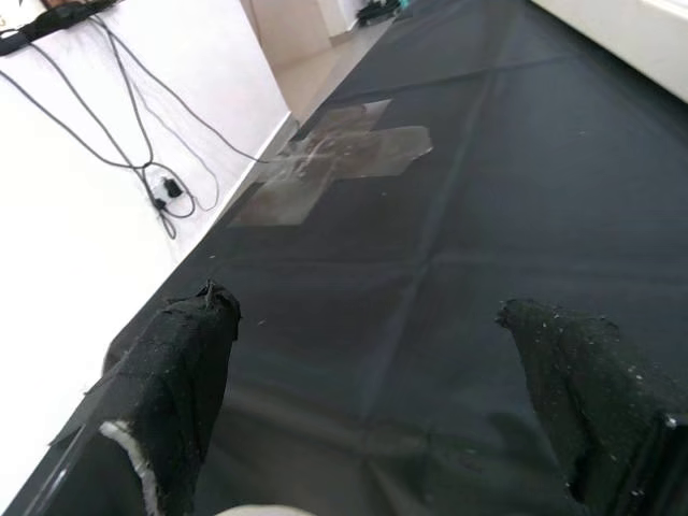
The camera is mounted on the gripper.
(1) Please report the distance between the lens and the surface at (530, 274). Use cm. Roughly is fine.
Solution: I'd say 22 centimeters.
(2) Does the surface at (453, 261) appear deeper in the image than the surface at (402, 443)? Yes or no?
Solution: Yes
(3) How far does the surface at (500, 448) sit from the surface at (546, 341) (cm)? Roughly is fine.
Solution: I get 10 centimeters.
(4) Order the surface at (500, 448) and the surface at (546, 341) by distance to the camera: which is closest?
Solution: The closer one is the surface at (546, 341).
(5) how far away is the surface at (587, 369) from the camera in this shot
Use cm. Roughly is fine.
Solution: 7 centimeters, roughly.
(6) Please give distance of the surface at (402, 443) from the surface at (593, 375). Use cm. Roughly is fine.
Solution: They're about 13 centimeters apart.
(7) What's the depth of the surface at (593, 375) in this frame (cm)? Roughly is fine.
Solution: The depth is 7 centimeters.
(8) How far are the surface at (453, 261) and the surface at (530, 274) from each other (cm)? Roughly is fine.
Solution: Just about 4 centimeters.
